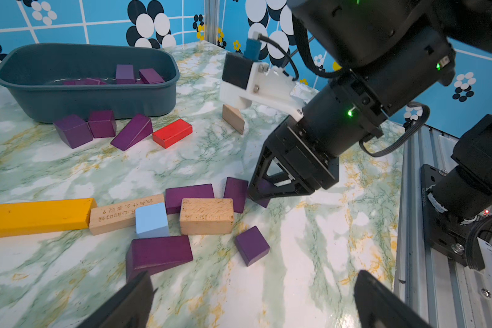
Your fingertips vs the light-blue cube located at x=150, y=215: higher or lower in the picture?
Lower.
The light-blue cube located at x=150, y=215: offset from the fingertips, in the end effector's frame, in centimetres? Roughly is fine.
Left 11cm, down 6cm, forward 11cm.
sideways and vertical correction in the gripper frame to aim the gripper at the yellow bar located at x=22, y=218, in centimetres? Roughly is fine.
Left 23cm, down 5cm.
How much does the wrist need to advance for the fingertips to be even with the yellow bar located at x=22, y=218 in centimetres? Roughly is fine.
10cm.
